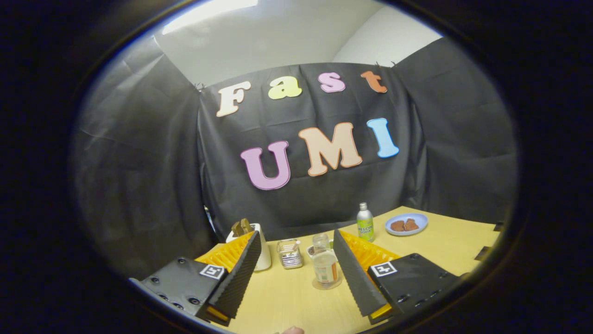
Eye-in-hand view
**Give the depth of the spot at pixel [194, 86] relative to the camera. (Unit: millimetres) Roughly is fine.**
Approx. 777 millimeters

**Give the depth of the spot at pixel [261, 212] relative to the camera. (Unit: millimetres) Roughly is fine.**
Approx. 829 millimeters

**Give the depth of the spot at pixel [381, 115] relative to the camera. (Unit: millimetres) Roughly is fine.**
Approx. 889 millimeters

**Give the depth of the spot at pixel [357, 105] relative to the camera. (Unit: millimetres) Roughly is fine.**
Approx. 890 millimeters

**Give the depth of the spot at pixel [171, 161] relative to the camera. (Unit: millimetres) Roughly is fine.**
Approx. 585 millimeters

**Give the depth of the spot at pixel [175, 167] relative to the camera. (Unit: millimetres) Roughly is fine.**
Approx. 613 millimeters

